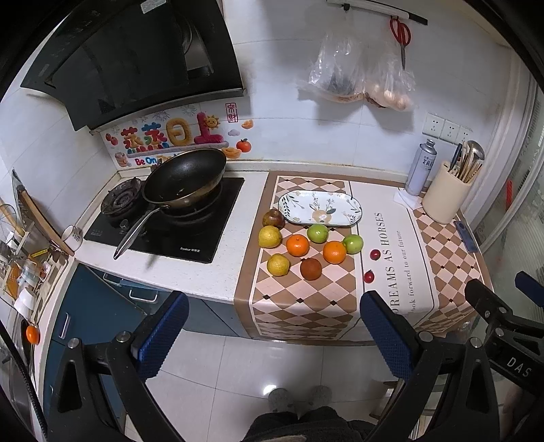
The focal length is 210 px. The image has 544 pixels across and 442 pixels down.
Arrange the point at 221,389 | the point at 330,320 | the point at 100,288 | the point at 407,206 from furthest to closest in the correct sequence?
the point at 221,389 > the point at 100,288 > the point at 407,206 > the point at 330,320

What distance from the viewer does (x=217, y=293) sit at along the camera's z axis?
507 millimetres

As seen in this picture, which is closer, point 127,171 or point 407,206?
point 407,206

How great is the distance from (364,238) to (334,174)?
12.97 inches

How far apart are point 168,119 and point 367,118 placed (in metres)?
0.770

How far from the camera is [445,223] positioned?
0.598m

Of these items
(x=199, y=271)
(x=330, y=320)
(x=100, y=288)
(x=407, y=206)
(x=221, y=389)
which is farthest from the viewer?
(x=221, y=389)

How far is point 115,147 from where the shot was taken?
79.4cm

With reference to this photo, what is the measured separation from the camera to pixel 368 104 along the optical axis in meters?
0.563

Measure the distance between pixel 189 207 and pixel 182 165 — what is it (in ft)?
0.763

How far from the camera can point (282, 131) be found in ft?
2.326

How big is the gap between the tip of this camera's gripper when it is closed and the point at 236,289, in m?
0.407

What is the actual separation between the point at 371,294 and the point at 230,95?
65.4 centimetres

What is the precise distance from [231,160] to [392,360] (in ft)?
2.862

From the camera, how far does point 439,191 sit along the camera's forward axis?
1.820 ft

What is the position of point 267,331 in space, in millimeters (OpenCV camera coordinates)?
(-20, 326, 621)

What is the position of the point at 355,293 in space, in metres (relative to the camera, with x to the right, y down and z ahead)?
(0.207, 0.157, 0.482)

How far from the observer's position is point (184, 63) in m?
0.348

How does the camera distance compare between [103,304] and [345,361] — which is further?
[345,361]

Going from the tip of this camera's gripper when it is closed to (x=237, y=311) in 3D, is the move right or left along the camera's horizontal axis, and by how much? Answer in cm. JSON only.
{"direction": "left", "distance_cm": 9.5}

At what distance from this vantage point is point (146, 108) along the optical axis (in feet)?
1.834

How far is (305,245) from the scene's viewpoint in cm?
54.6

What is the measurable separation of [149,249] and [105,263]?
0.215m

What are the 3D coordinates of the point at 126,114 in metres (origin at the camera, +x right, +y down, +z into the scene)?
(-0.571, -0.455, 0.568)

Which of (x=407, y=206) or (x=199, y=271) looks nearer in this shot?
(x=199, y=271)

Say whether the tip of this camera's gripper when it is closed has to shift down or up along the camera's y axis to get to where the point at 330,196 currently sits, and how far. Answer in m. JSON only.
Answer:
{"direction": "up", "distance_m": 0.153}

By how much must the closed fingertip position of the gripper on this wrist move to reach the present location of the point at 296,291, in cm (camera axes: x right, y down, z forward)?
(5.7, 11.6, 36.7)
